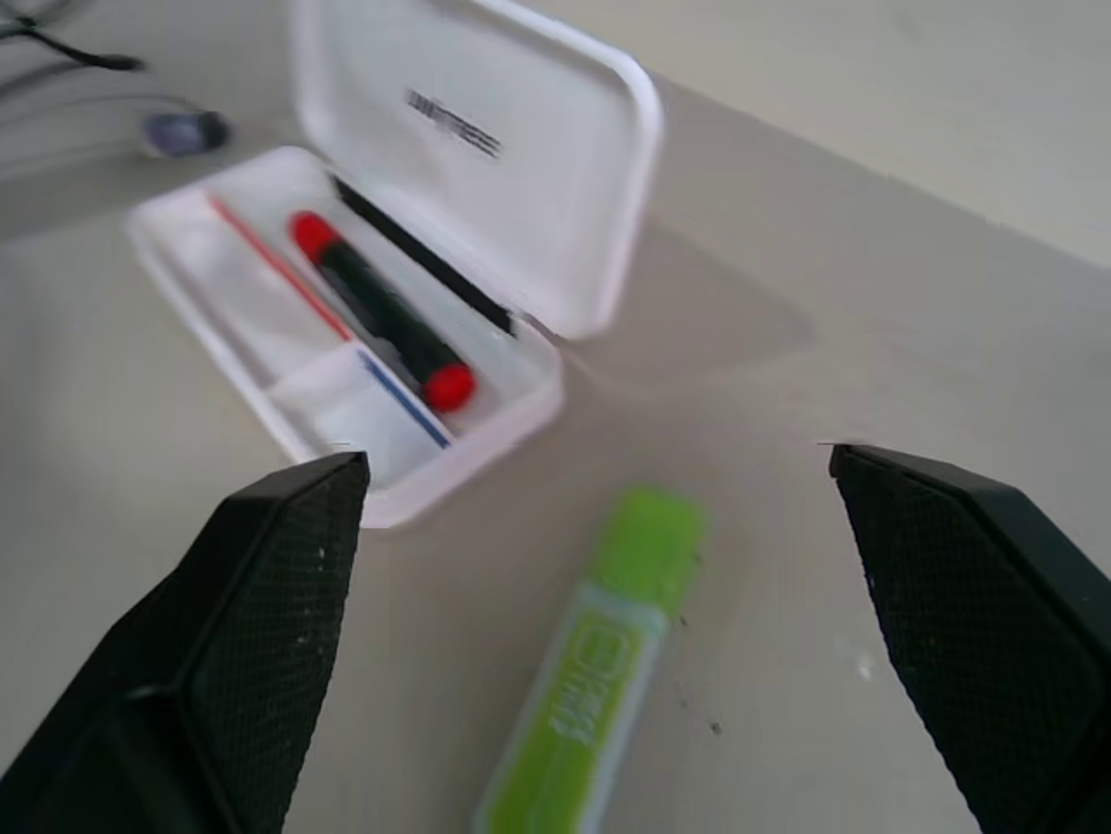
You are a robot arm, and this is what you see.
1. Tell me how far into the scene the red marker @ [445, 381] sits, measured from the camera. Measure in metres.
Around 0.221 m.
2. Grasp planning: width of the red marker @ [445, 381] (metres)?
The red marker @ [445, 381]: about 0.016 m.
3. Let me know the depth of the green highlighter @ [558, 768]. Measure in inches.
That's 5.9 in.
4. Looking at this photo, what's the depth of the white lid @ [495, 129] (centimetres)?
Maybe 22.3 cm.
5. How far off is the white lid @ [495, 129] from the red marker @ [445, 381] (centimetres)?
About 8.4 cm apart.
